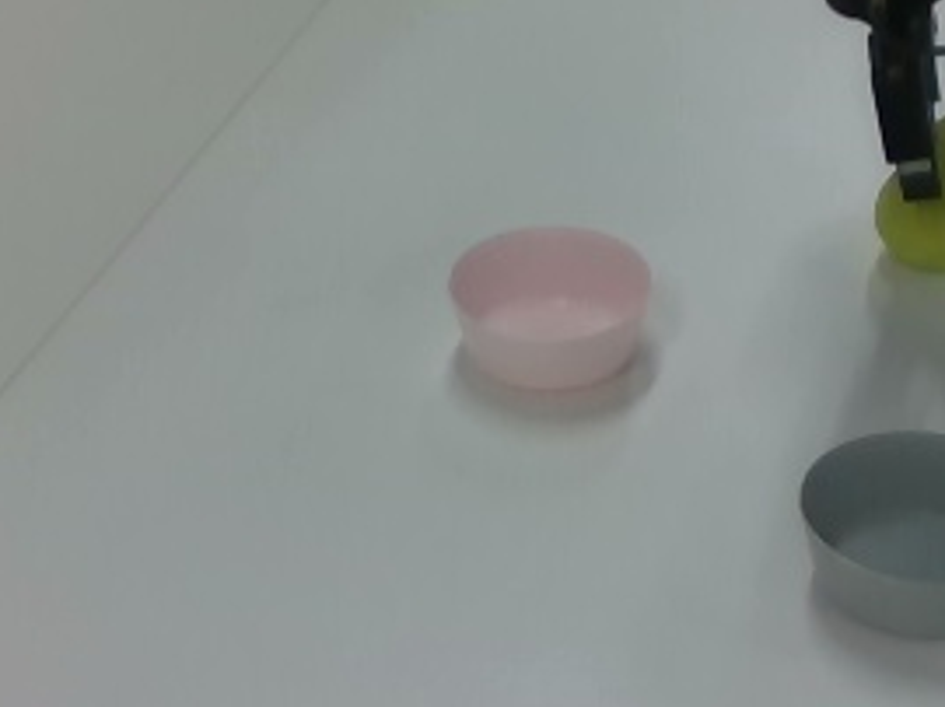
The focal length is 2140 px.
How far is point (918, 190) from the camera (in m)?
1.205
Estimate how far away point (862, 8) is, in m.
1.155
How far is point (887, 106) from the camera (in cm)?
115.2
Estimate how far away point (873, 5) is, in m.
1.150
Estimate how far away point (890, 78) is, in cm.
114.4
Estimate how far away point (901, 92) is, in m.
1.146
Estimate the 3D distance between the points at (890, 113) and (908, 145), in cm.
2.6
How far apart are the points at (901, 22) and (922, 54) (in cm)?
3.3
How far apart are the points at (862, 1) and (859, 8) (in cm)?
0.6
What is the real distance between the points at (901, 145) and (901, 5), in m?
0.078
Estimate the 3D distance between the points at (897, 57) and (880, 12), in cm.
2.7
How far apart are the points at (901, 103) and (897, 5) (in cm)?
5.2
